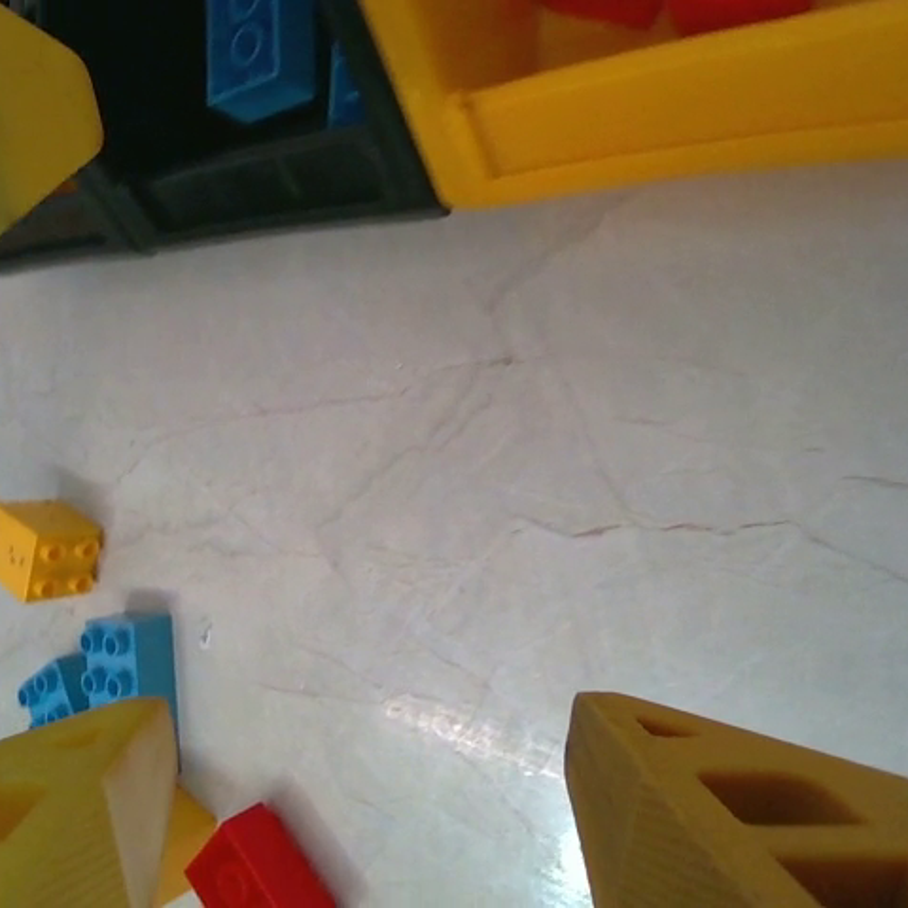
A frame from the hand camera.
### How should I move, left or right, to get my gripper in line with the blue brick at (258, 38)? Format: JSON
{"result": "left"}

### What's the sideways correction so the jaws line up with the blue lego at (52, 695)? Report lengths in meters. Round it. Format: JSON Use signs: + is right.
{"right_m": -0.13}

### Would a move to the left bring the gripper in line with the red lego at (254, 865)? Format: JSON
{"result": true}

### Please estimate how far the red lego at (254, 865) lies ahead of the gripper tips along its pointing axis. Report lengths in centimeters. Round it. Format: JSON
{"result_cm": 9}

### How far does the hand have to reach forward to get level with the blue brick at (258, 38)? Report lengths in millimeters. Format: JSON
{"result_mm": 203}

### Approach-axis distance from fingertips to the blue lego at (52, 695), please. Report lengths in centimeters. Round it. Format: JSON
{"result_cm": 17}

